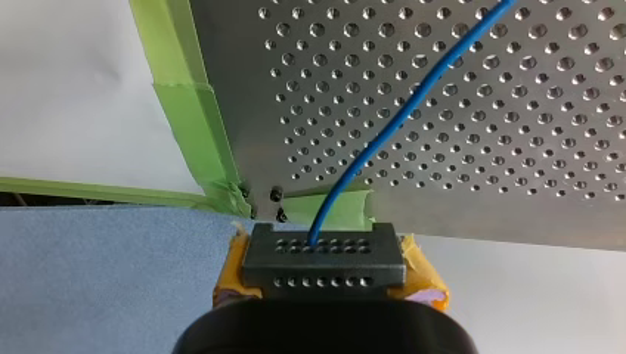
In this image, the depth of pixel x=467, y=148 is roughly 0.323 m.
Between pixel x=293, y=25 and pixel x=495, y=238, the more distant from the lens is pixel x=495, y=238.
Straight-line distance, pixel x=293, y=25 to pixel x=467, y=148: 0.151 m.
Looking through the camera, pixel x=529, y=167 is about 0.326 m away.
